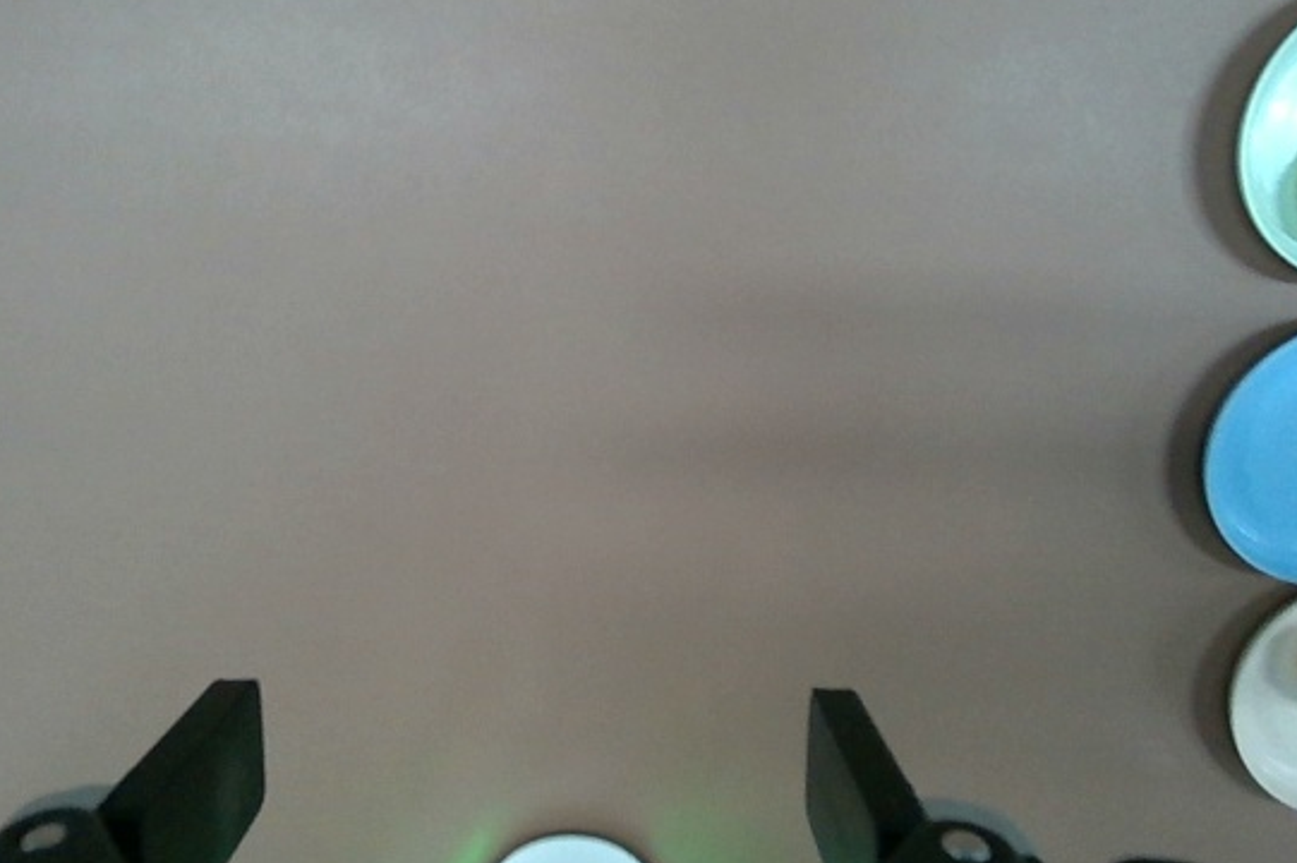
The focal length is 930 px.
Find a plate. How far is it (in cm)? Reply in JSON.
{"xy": [1283, 432], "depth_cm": 65.4}
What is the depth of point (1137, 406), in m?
0.66
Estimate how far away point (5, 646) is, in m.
0.70
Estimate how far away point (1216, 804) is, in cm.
73.5
